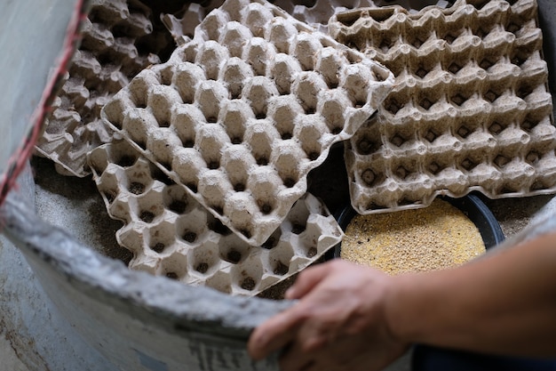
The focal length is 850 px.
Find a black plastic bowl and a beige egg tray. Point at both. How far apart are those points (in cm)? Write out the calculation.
Black plastic bowl: pixel (462, 205), depth ≈ 128.8 cm
Beige egg tray: pixel (201, 233), depth ≈ 120.5 cm
Difference in the image plane ≈ 38.8 cm
Depth difference = 128.8 - 120.5 = 8.3 cm
Total distance = √(difference in the image plane² + depth difference²) = √(38.8² + 8.3²) = 39.7 cm
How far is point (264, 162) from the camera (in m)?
1.19
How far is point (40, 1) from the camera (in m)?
1.04
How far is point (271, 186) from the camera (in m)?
1.15
